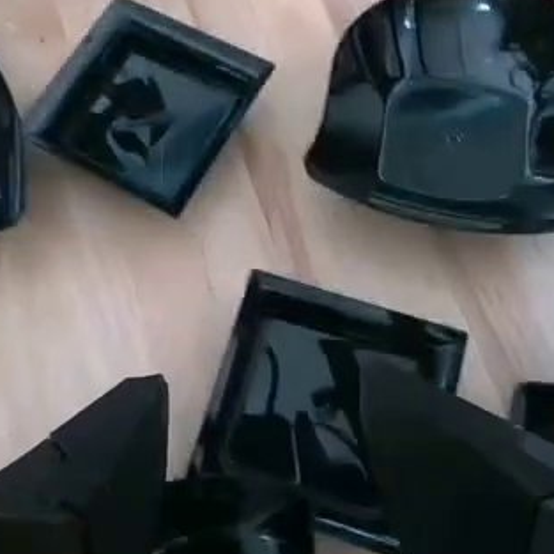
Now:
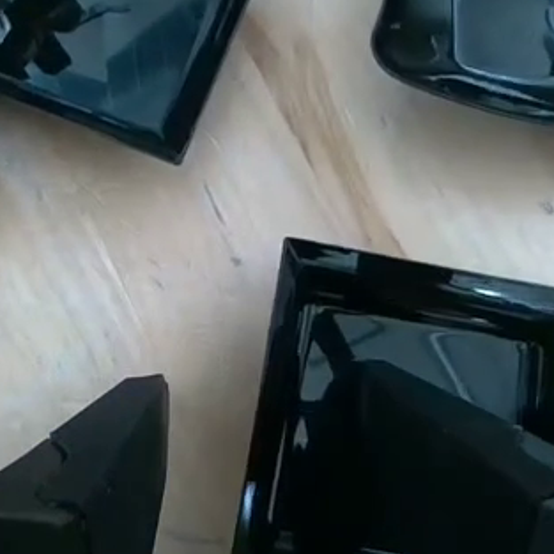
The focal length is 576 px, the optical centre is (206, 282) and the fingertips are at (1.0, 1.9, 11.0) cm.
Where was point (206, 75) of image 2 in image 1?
[205, 170]
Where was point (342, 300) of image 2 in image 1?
[286, 315]
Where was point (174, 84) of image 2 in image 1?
[186, 170]
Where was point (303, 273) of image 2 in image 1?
[261, 294]
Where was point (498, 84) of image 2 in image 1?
[406, 196]
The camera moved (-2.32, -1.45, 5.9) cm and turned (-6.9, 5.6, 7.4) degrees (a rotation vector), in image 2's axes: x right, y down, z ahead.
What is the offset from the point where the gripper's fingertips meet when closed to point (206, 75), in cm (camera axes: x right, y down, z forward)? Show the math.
In image 1: (205, 170)
Lens distortion: small
With the camera's turn undone = (205, 170) rotated by (6.9, -5.6, -7.4) degrees = (128, 100)
Disparity in x = 128 - 206 = -78 px
Pixels from centre = 128 - 206 = -78 px
Depth = (focal length · move right - pixels from centre · move ahead) / disparity = (576 · (-2.32) - (-78) · 5.9) / (-78) = (-1336.32 - (-460.2)) / (-78) = -876.12 / (-78) = 11.2 cm
Right of the camera = (x - centre x) · depth / focal length = (206 - 206) · 11.2 / 576 = 0.0 cm
Down from the camera = (y - centre y) · depth / focal length = (75 - 282) · 11.2 / 576 = -4.0 cm
Offset = (right, down, depth) - fingertips = (0.0, -4.0, 11.2) - (1.0, 1.9, 11.0) = (-1.0, -5.9, 0.2) cm
Between the fingers? no
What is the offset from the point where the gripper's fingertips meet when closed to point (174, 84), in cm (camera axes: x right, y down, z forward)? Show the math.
In image 1: (186, 170)
Lens distortion: small
With the camera's turn undone = (186, 170) rotated by (6.9, -5.6, -7.4) degrees = (108, 102)
Disparity in x = 108 - 174 = -66 px
Pixels from centre = 108 - 206 = -98 px
Depth = (focal length · move right - pixels from centre · move ahead) / disparity = (576 · (-2.32) - (-98) · 5.9) / (-66) = (-1336.32 - (-578.2)) / (-66) = -758.12 / (-66) = 11.5 cm
Right of the camera = (x - centre x) · depth / focal length = (174 - 206) · 11.5 / 576 = -0.6 cm
Down from the camera = (y - centre y) · depth / focal length = (84 - 282) · 11.5 / 576 = -4.0 cm
Offset = (right, down, depth) - fingertips = (-0.6, -4.0, 11.5) - (1.0, 1.9, 11.0) = (-1.6, -5.9, 0.5) cm
Between the fingers? no
